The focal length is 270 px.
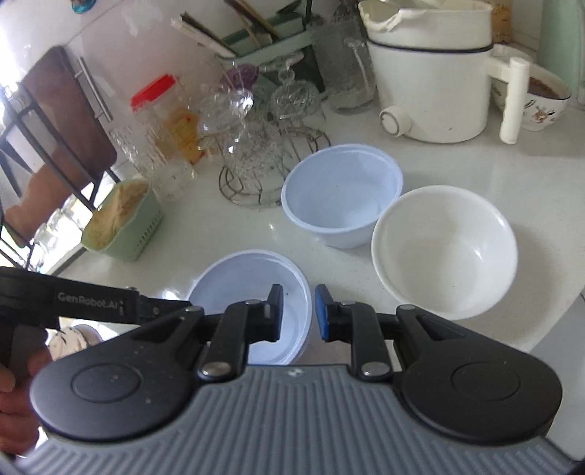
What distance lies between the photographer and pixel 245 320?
0.082 m

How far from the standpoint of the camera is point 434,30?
18.8 cm

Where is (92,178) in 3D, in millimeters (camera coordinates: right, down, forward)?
(-391, -89, 406)

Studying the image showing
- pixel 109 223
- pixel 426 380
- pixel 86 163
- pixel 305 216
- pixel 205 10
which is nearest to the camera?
pixel 426 380

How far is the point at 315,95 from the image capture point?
332 millimetres

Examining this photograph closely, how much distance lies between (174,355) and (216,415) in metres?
0.024

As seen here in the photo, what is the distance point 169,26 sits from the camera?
34.8 centimetres

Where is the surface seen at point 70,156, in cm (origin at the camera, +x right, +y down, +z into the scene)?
(-41.6, -12.5, 35.7)

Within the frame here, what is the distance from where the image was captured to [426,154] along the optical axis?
302mm

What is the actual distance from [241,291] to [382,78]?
0.290 meters

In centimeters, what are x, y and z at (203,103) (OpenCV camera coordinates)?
(-11.6, -15.3, 30.1)

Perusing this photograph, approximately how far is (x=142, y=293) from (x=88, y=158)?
0.979 ft

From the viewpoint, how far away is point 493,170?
255 millimetres

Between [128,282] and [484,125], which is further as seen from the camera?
[128,282]

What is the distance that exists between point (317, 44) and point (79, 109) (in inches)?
17.01

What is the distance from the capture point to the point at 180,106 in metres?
0.397

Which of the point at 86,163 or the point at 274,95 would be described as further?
the point at 86,163

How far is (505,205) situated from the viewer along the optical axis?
22.5cm

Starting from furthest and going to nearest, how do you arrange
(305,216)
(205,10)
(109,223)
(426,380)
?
(205,10) > (109,223) > (305,216) > (426,380)

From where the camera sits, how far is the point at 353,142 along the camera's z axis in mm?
356

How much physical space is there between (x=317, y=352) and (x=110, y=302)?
6.10 inches

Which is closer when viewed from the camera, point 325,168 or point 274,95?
point 325,168

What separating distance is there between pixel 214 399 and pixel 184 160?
41.1cm
